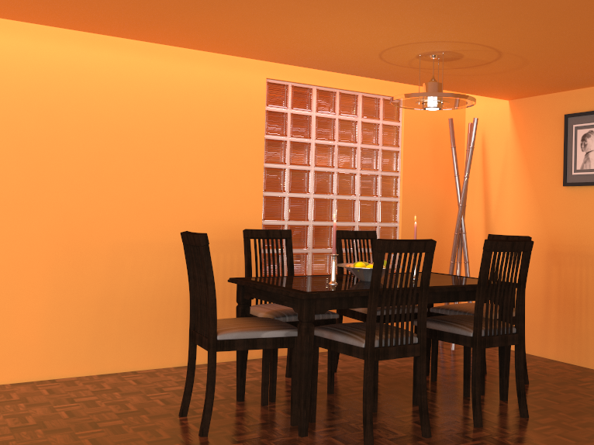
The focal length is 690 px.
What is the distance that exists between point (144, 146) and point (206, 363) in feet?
4.27

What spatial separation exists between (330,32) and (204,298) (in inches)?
51.6

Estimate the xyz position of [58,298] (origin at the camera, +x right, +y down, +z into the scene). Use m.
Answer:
(-1.23, 0.39, 3.64)

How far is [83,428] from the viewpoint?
2848 millimetres

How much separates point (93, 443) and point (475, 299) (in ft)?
5.40

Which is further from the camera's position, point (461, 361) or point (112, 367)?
point (461, 361)

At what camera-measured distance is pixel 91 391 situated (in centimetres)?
342

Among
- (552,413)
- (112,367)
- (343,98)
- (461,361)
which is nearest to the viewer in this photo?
(552,413)

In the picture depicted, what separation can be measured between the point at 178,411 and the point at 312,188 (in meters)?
1.80

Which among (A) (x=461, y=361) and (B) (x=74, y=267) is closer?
(B) (x=74, y=267)

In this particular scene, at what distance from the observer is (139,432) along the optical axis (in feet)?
9.18

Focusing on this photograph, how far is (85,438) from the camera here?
2.73 meters

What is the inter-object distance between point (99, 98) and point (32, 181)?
0.56 m

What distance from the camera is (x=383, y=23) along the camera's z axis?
2.91m

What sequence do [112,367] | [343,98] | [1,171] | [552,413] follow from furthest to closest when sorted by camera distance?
[343,98], [112,367], [1,171], [552,413]

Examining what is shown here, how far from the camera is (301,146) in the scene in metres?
4.36

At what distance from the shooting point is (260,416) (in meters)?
3.04

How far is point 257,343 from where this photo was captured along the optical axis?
9.35ft

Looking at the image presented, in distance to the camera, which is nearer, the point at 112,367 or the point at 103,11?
the point at 103,11

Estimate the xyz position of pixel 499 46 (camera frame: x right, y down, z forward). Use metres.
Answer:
(0.97, -0.84, 3.21)

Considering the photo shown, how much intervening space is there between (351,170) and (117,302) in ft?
5.68

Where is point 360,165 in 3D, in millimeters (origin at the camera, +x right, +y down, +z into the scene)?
(425, -383, 4597)

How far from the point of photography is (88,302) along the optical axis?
12.2ft
